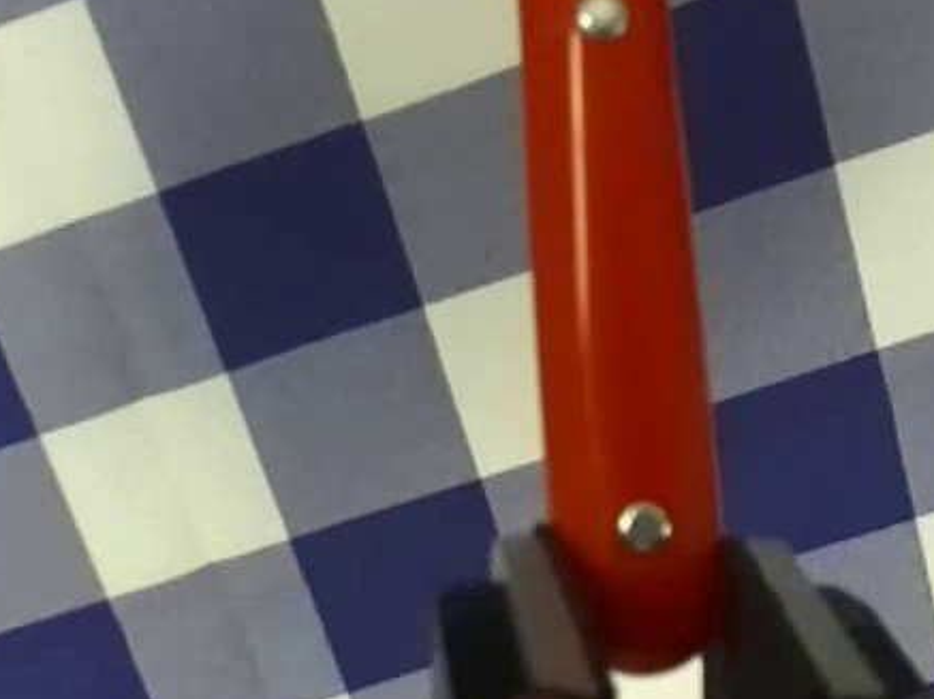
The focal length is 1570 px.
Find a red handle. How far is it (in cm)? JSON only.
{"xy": [608, 240], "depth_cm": 16.2}
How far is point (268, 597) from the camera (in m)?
0.350
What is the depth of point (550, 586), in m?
0.155
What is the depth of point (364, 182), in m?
0.317
